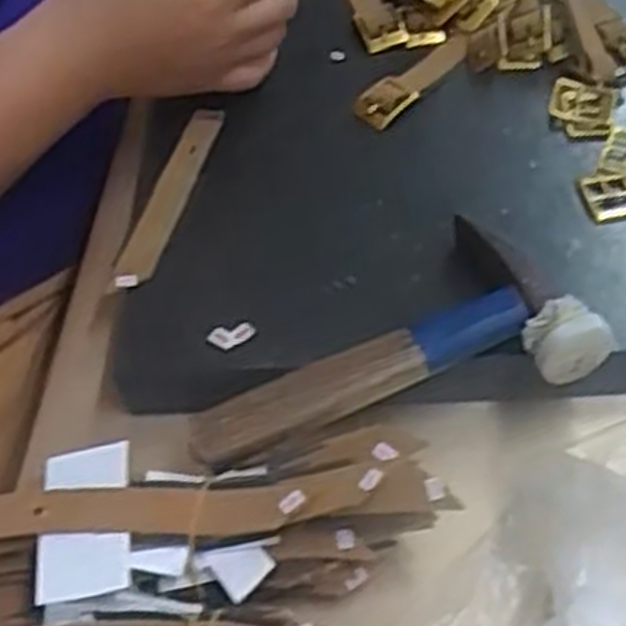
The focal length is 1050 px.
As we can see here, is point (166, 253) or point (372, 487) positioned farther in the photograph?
point (166, 253)

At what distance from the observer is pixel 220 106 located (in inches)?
20.94

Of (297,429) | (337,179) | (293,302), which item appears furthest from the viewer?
(337,179)

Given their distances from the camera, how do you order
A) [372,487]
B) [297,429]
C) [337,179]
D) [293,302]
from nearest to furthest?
1. [372,487]
2. [297,429]
3. [293,302]
4. [337,179]

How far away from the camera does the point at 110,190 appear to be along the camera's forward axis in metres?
0.54

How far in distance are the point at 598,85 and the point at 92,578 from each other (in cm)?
33.8

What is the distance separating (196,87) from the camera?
51.5 cm

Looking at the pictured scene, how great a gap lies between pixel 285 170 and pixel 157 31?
0.09 m

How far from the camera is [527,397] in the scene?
44.0 centimetres

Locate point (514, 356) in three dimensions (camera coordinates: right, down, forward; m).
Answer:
(0.083, 0.018, 0.426)

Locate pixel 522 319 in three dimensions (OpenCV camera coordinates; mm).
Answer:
(85, 3, 417)

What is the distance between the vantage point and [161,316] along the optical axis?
46.0 cm

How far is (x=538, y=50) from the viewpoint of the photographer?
21.16 inches

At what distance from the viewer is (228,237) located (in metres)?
0.49

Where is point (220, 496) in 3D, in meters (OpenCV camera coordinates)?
(-0.032, 0.064, 0.378)

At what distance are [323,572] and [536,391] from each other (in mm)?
121

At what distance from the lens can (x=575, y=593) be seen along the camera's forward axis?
338mm

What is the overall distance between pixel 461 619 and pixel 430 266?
6.25 inches

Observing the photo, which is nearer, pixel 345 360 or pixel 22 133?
pixel 345 360

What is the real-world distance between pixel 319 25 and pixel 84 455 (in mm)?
282

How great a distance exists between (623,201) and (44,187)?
284 mm

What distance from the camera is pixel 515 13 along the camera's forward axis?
54.8 cm
